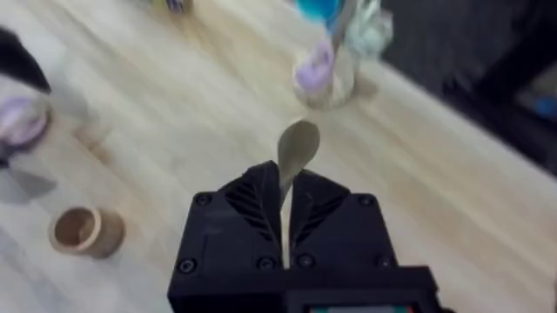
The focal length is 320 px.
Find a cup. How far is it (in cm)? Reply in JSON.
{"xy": [85, 232], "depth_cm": 38.9}
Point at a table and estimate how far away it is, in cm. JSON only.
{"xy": [200, 130], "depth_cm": 47.7}
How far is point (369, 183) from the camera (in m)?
0.46
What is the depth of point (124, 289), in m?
0.39
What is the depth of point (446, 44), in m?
1.61
